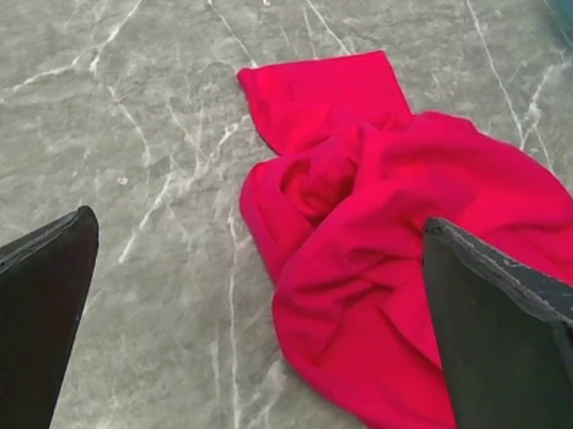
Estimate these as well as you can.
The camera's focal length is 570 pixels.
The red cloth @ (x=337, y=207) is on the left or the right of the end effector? Right.
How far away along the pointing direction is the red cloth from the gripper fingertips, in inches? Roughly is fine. 5 inches.
